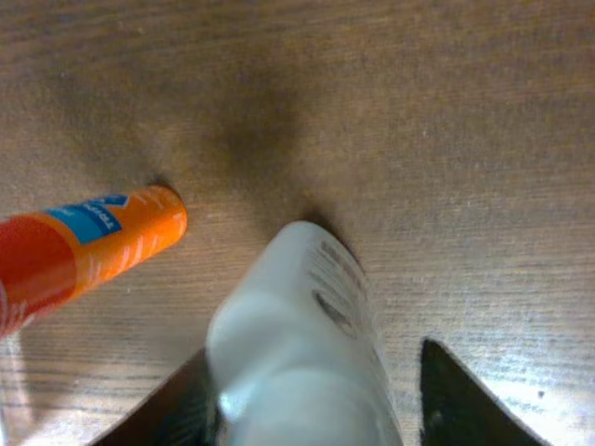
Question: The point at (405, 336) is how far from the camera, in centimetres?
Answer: ~17 centimetres

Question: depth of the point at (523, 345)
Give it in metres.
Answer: ~0.17 metres

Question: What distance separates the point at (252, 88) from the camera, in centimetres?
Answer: ~16 centimetres

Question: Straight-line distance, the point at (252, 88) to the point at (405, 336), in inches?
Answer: ~5 inches

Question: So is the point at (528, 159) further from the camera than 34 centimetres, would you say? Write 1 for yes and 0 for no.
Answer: 0

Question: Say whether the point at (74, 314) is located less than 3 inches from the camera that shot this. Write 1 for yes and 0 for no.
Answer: 0

